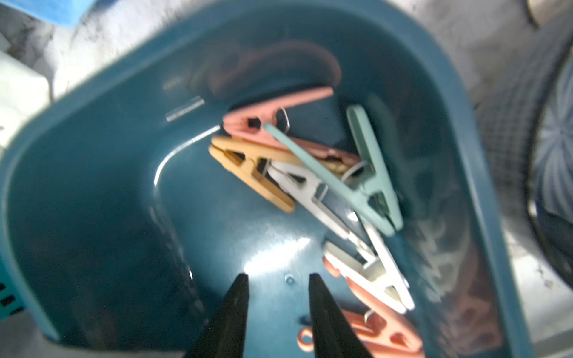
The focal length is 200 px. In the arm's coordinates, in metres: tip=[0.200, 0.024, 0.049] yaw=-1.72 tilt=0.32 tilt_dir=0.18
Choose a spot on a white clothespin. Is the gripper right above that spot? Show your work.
White clothespin: at (281, 169)
Going straight down, the gripper lands at: (286, 247)
Gap right in the picture ≈ -0.002 m
Gap up in the picture ≈ 0.049 m
Picture right, in the arm's axes = (cos(yaw), sin(yaw)) = (cos(-1.72), sin(-1.72)) = (-0.149, -0.989)
Picture up, in the arm's axes = (-sin(yaw), cos(yaw)) = (0.989, -0.149)
Move = gap right × picture right + gap up × picture up = -0.002 × (-0.149, -0.989) + 0.049 × (0.989, -0.149) = (0.049, -0.005) m
New position = tip + move = (0.200, 0.024) + (0.049, -0.005) = (0.249, 0.019) m
Length of the move = √(0.049² + (-0.005)²) = 0.049 m
Lined up (within 0.02 m)? 0.049 ≥ 0.02, so no
